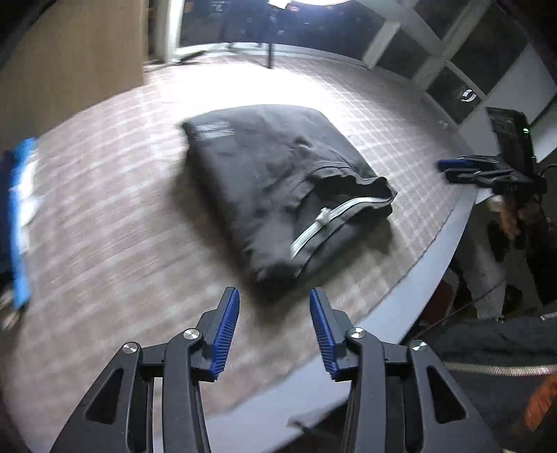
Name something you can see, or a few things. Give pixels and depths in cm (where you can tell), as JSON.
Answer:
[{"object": "silver zipper", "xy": [324, 216], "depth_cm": 21.5}, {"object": "pinkish plaid tablecloth", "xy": [104, 244], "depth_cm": 18.6}, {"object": "dark grey jacket", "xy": [278, 184]}]

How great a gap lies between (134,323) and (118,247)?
0.276 ft

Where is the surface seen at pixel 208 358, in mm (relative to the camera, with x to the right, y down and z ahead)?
(-26, 47, 68)

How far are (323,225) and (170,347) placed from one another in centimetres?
17.8

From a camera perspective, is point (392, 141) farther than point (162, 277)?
Yes

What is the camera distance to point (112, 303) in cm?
16.6

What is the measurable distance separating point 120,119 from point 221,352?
0.386 m

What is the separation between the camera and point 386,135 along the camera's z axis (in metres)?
0.443

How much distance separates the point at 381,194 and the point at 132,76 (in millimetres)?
492

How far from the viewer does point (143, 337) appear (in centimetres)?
16.4

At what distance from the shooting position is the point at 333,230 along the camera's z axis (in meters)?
0.215

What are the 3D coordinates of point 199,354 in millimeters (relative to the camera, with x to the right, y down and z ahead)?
(-30, 47, 70)

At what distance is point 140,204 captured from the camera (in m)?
0.216

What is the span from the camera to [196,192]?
0.239 meters

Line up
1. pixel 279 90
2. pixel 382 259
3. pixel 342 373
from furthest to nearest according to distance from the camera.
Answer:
pixel 279 90 → pixel 382 259 → pixel 342 373

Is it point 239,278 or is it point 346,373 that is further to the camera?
point 239,278

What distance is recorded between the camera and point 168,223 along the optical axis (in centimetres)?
21.6

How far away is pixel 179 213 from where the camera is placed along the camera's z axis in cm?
22.3
